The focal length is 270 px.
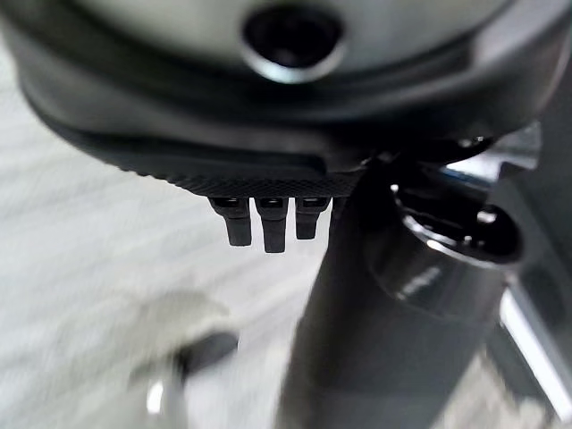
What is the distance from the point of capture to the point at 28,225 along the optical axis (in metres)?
0.516

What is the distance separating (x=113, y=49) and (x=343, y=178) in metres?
0.058

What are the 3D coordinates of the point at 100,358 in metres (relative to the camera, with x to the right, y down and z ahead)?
(-0.364, 0.245, 0.495)

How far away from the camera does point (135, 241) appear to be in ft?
1.871

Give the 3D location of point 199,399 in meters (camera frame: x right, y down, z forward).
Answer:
(-0.196, 0.344, 0.536)

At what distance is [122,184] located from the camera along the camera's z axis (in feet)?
1.944

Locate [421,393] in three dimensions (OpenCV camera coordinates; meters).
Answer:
(0.030, 0.042, 0.067)

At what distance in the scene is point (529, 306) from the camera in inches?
26.81

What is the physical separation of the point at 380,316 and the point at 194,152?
0.192 ft

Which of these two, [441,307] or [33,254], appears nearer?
[441,307]

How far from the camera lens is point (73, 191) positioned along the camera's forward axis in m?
0.558

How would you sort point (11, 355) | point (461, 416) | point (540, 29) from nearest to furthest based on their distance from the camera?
point (540, 29) < point (11, 355) < point (461, 416)

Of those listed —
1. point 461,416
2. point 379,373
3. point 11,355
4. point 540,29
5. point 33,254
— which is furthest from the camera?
point 461,416

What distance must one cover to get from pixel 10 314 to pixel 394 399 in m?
0.675

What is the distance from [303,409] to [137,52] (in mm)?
101

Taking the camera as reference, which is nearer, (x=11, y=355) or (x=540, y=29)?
(x=540, y=29)

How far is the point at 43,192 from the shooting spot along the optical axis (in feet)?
1.773

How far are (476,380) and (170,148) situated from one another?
998mm

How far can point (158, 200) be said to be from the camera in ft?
1.993

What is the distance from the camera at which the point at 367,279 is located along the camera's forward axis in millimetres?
64

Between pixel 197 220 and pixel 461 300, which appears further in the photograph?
pixel 197 220

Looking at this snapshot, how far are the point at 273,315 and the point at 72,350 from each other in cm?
37.8

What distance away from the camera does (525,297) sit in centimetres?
68.3
